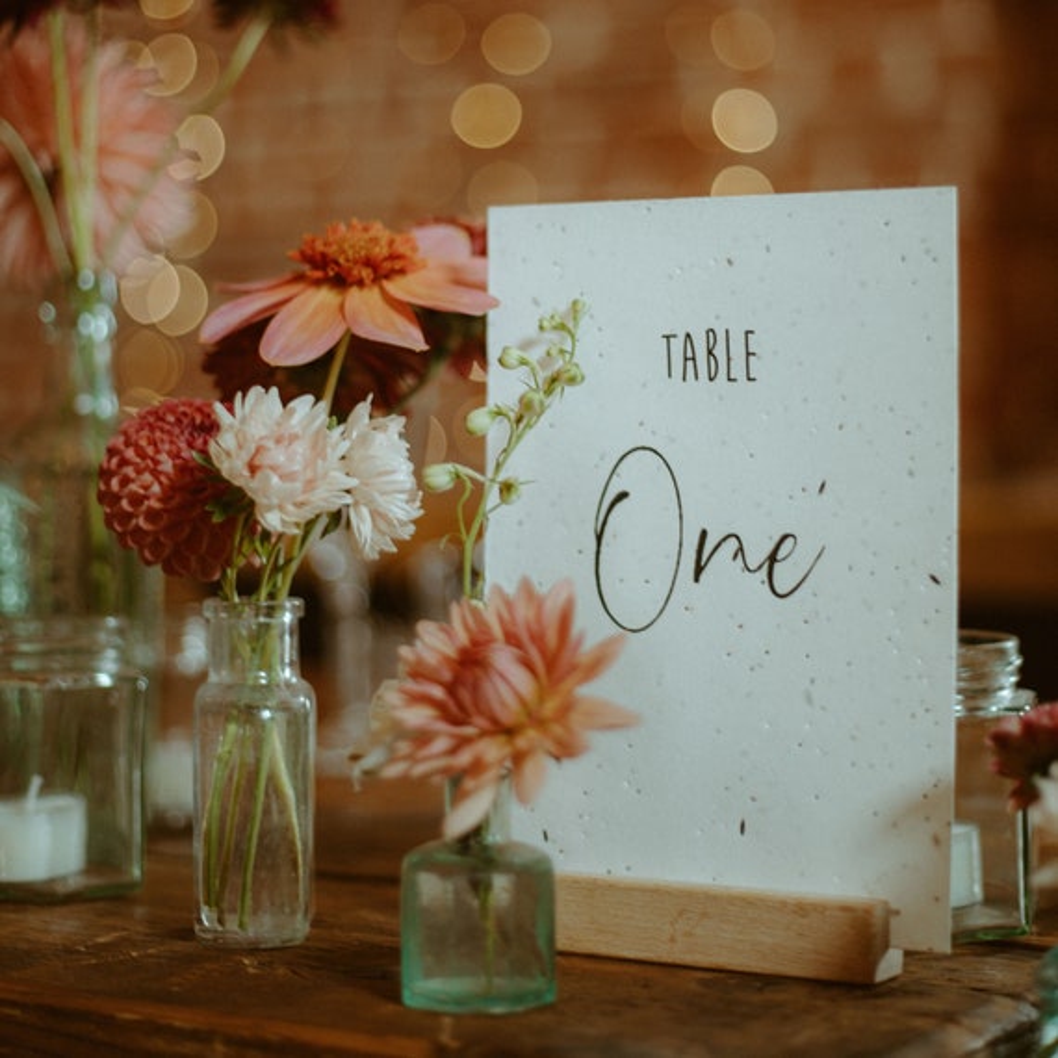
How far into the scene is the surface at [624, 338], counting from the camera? 71.6 centimetres
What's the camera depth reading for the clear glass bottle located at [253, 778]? 71.9 centimetres
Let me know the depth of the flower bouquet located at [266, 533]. 73.7 centimetres
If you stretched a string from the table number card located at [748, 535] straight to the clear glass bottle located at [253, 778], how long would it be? 15.7 centimetres
